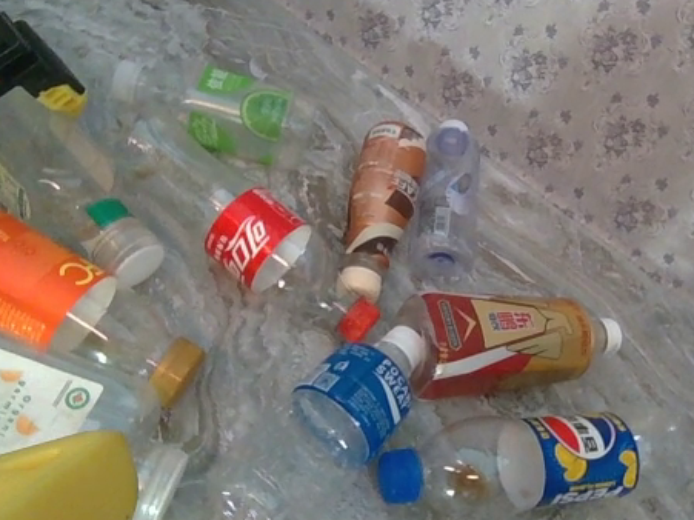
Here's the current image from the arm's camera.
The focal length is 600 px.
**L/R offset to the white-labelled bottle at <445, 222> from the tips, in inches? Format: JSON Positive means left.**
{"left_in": -0.8}

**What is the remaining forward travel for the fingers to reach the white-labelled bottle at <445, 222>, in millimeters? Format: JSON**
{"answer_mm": 370}

